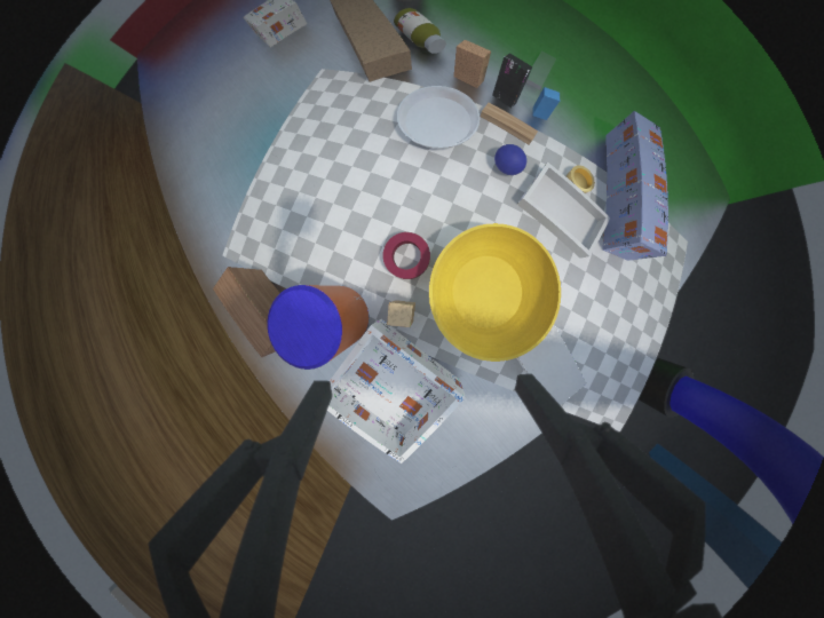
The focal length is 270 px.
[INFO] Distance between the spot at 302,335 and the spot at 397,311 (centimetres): 9.5
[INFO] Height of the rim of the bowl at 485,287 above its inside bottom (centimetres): 5.1
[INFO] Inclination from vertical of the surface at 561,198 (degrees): 89
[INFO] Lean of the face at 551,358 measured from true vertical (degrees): 90
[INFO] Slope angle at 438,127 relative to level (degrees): 0
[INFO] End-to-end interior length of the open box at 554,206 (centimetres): 9.8
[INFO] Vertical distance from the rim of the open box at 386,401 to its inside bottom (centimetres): 5.0
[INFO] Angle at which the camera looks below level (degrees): 84
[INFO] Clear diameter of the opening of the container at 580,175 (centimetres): 2.9
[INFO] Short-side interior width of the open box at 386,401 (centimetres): 9.6
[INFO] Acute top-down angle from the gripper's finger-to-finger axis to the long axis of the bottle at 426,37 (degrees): 64
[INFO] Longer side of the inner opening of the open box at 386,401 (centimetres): 10.8
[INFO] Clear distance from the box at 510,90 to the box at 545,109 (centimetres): 2.5
